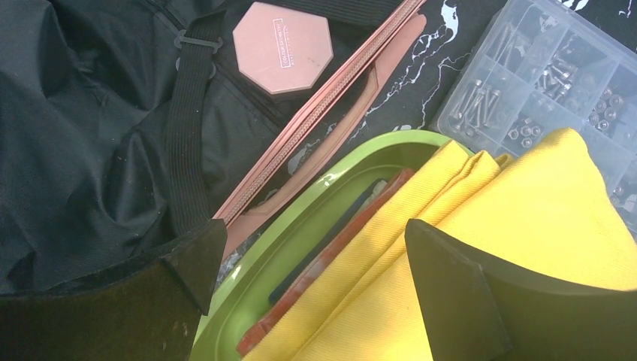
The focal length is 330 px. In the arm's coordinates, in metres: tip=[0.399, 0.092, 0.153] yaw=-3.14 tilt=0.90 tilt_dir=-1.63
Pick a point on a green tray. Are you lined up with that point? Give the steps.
Green tray: at (401, 150)
Where the gripper would land, going straight down: (308, 215)
Offset right in the picture ≈ 0.064 m
Offset up in the picture ≈ 0.043 m
Picture right, in the arm's axes = (cos(yaw), sin(yaw)) = (cos(-3.14), sin(-3.14)) = (-1.000, -0.002)
Picture up, in the arm's axes = (-sin(yaw), cos(yaw)) = (0.002, -1.000)
Move = offset right × picture right + offset up × picture up = 0.064 × (-1.000, -0.002) + 0.043 × (0.002, -1.000) = (-0.064, -0.043) m
New position = tip + move = (0.399, 0.092) + (-0.064, -0.043) = (0.335, 0.049) m
Distance to move = √((-0.064)² + (-0.043)²) = 0.077 m
Lined up (within 0.02 m)? 0.077 ≥ 0.02, so no
